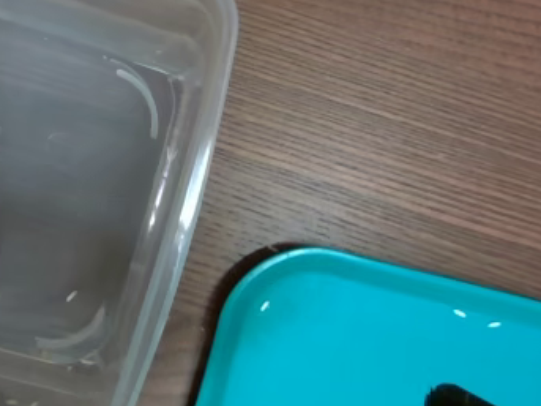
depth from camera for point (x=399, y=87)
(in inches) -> 11.4 inches.
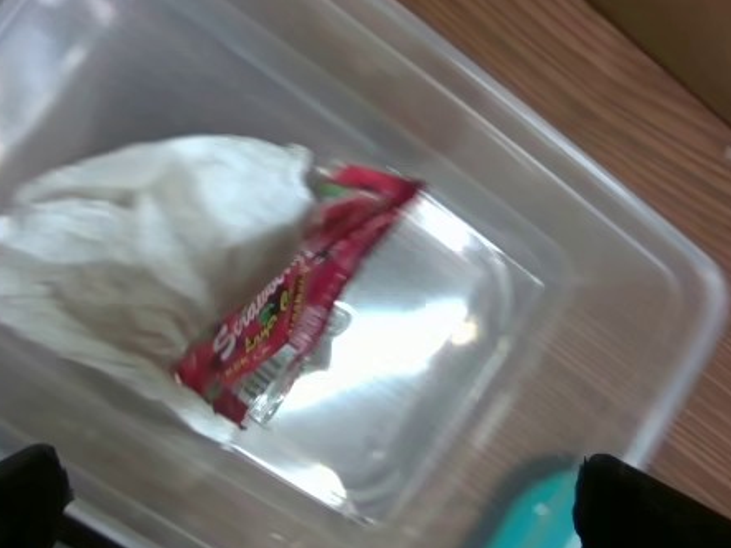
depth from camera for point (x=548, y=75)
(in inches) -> 11.7 inches.
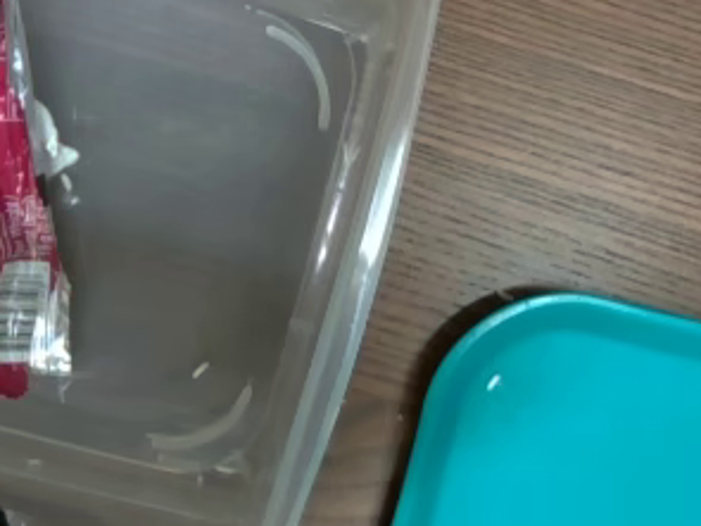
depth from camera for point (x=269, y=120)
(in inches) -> 10.4 inches.
